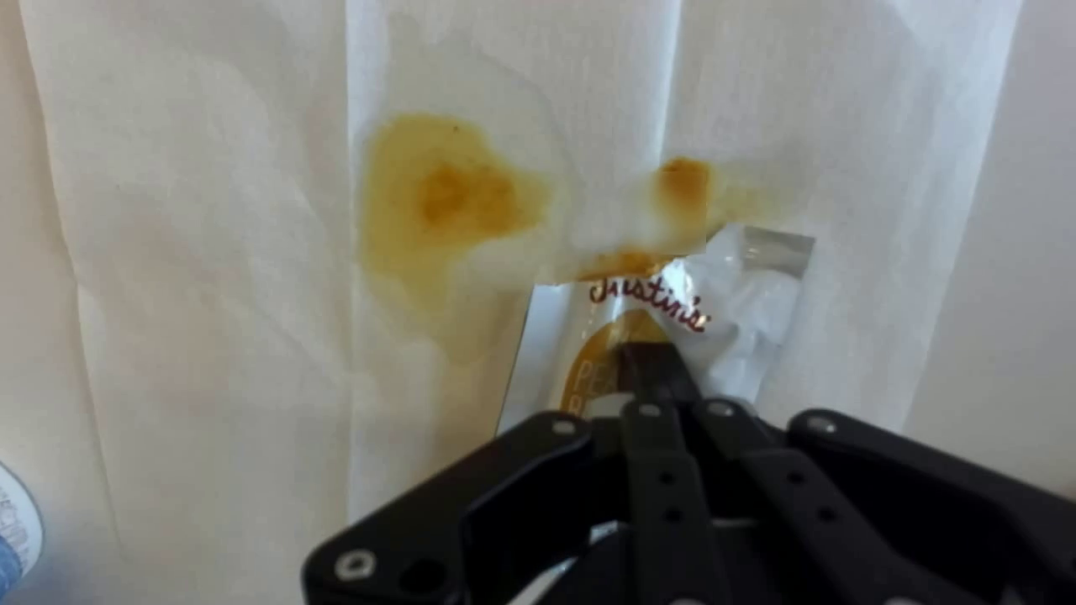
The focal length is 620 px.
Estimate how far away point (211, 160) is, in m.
0.168
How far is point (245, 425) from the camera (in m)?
0.194
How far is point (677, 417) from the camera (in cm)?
12.5
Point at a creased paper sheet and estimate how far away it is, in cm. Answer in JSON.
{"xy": [192, 86], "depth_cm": 16.3}
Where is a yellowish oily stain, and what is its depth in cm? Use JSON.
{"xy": [446, 198], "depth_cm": 16.9}
